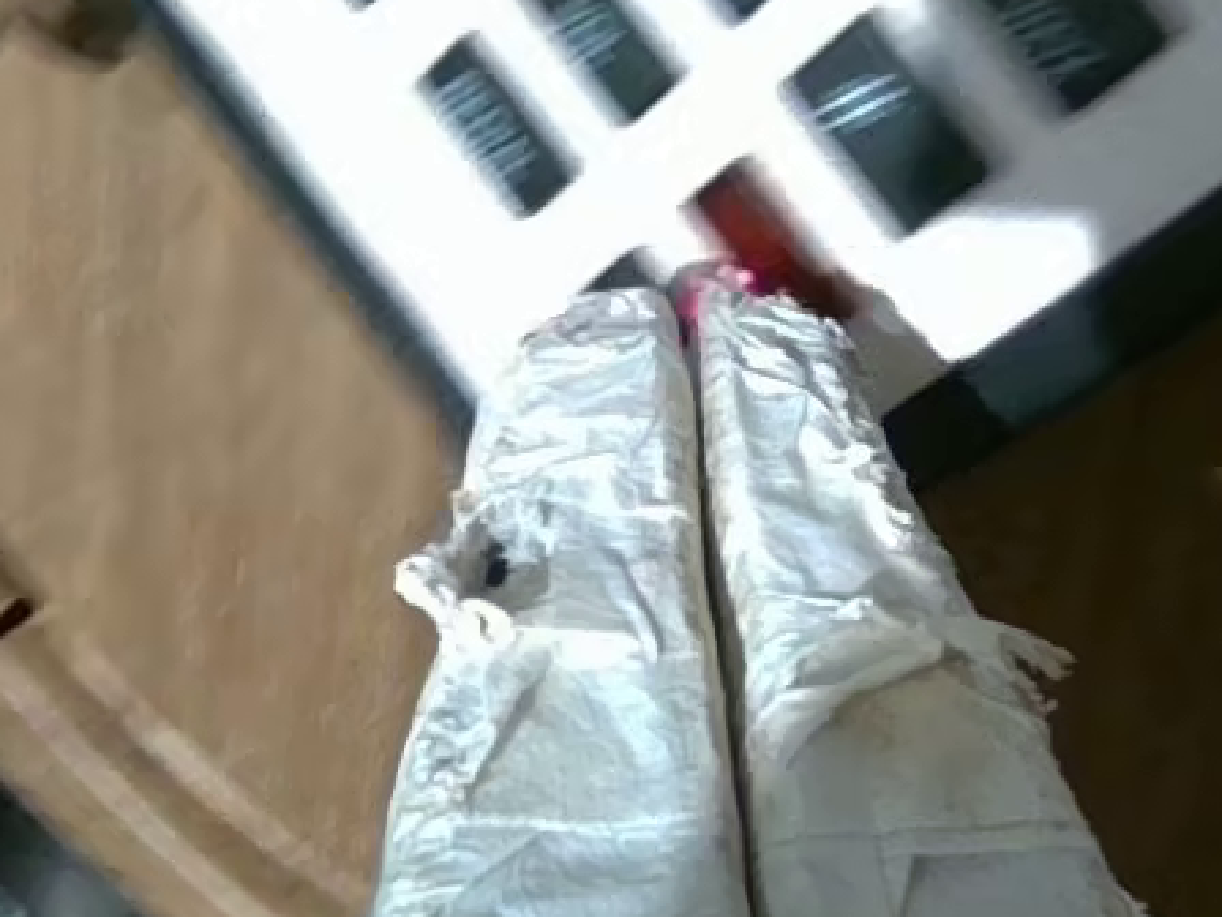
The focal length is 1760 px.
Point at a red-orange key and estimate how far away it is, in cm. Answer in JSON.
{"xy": [746, 236], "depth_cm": 13.7}
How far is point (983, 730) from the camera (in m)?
0.088
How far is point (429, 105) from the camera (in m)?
0.147
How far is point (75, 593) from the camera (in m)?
0.221
